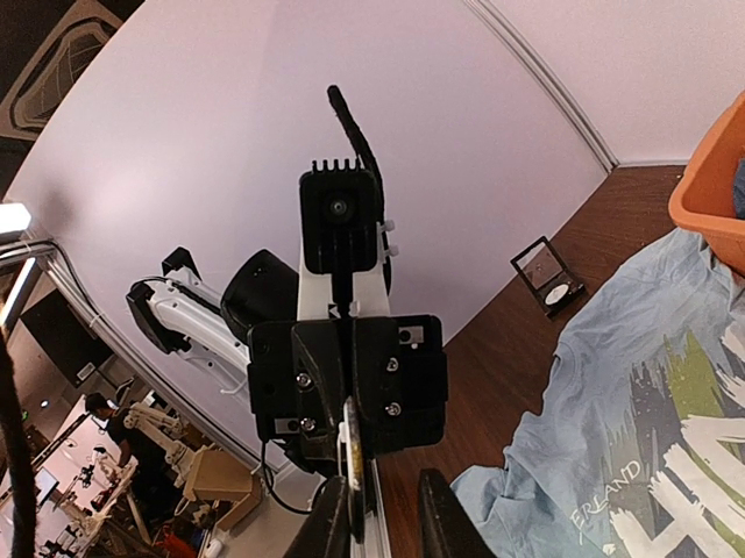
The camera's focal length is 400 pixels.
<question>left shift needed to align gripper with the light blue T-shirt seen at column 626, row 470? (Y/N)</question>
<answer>N</answer>
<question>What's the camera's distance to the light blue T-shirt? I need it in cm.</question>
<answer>I'd say 26.6 cm.</answer>
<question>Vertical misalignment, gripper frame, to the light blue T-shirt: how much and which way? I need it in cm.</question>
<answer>It's 17.3 cm down.</answer>
